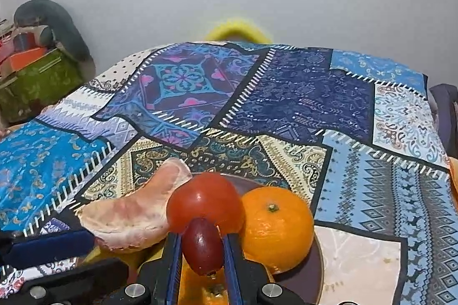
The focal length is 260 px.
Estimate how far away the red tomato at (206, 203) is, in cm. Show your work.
Real size ≈ 4.5 cm
Endpoints: (168, 201), (242, 205)
Apparent size = sqrt((242 - 168)^2 + (205 - 201)^2) = 74 px
Depth = focal length * real size / apparent size = 260 * 4.5 / 74 = 15.8 cm
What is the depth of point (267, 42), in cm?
105.3
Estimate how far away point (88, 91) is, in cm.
43.9
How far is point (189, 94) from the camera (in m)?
0.391
